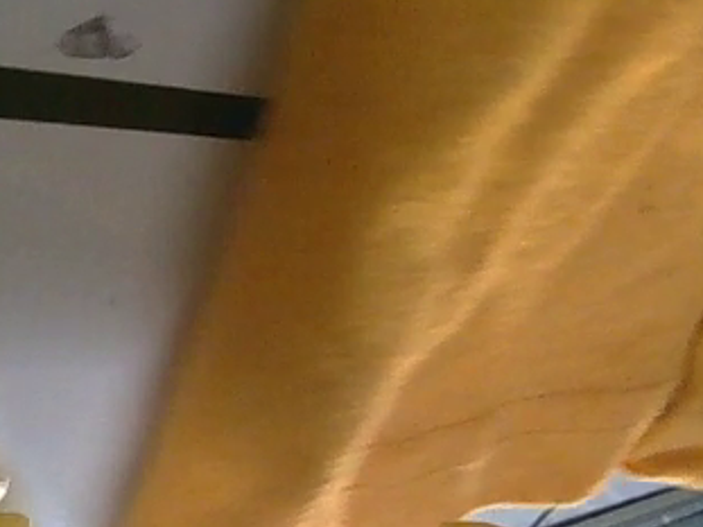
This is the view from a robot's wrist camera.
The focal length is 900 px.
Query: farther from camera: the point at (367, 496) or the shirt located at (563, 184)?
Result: point at (367, 496)
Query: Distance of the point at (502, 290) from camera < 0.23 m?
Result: Yes
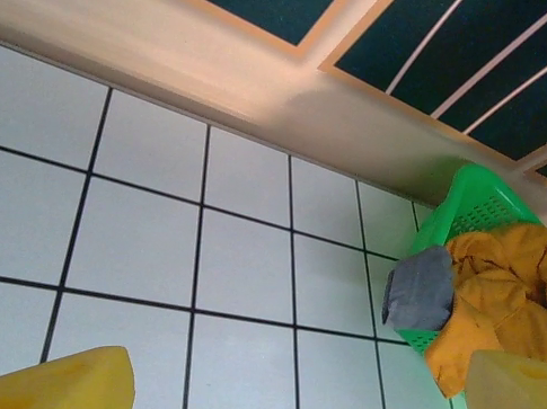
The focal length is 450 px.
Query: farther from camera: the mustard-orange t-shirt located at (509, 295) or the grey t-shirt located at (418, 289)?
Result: mustard-orange t-shirt
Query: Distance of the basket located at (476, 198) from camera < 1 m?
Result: Yes
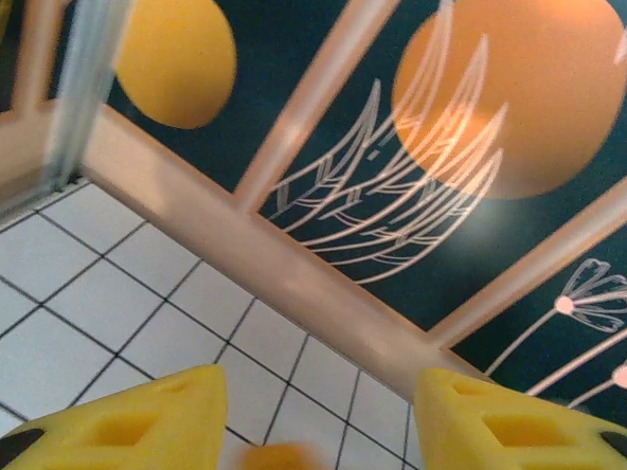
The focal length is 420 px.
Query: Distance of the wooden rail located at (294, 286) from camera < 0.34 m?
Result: No
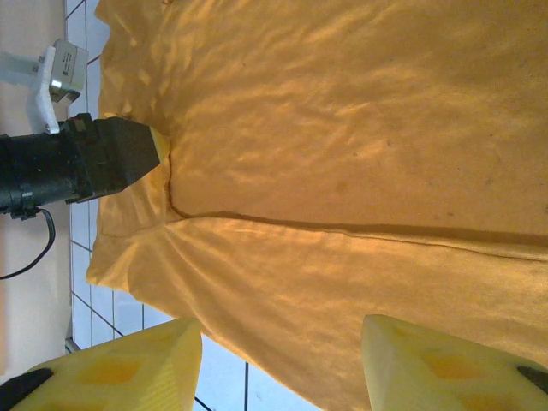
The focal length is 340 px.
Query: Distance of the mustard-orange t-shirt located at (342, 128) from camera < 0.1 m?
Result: No
